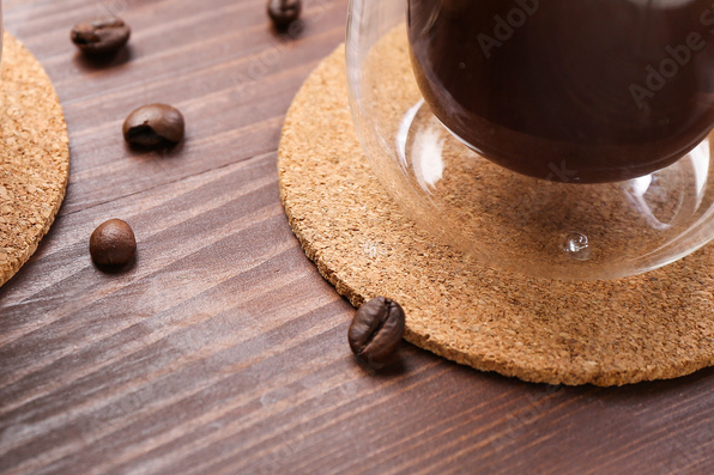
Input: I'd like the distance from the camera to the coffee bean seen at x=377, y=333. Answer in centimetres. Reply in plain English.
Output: Measured from the camera, the coffee bean seen at x=377, y=333 is 25.9 cm away.
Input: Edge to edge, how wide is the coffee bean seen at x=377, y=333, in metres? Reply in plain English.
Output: The coffee bean seen at x=377, y=333 is roughly 0.009 m across.
